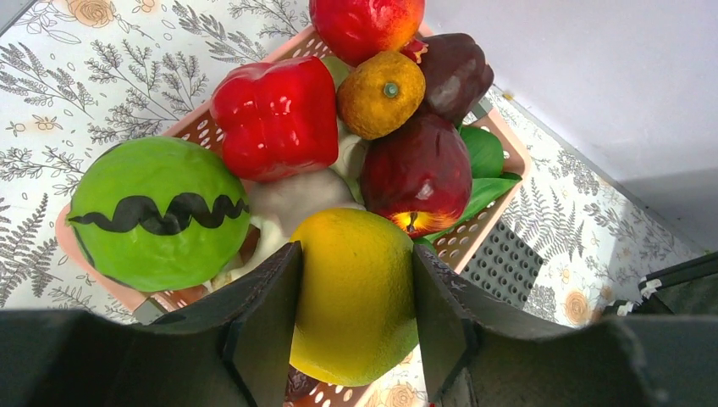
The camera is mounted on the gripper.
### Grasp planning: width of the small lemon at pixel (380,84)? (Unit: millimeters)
52 mm

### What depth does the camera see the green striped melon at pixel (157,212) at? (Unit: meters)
0.156 m

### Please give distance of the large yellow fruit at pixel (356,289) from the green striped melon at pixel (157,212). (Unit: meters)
0.096 m

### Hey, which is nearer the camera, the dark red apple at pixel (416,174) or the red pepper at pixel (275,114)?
The red pepper

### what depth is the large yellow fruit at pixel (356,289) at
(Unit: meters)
0.125 m

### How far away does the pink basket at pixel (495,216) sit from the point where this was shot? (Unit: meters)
0.299 m

